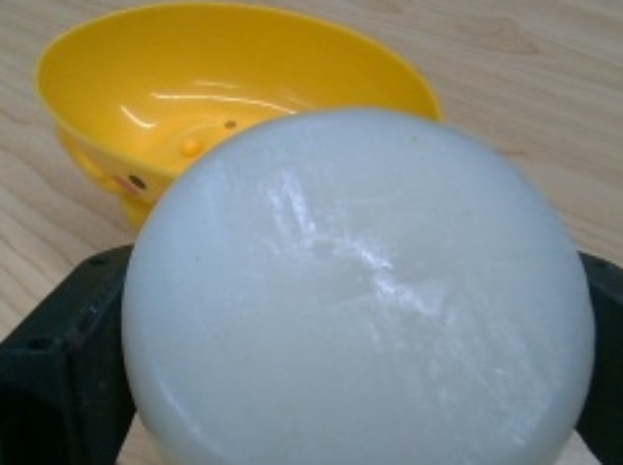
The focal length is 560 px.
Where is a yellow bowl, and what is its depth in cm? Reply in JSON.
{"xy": [200, 89], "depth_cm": 20.0}
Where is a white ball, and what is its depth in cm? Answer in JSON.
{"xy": [355, 339], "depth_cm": 6.2}
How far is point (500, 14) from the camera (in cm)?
26.8
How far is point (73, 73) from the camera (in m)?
0.19
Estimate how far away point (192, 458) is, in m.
0.06
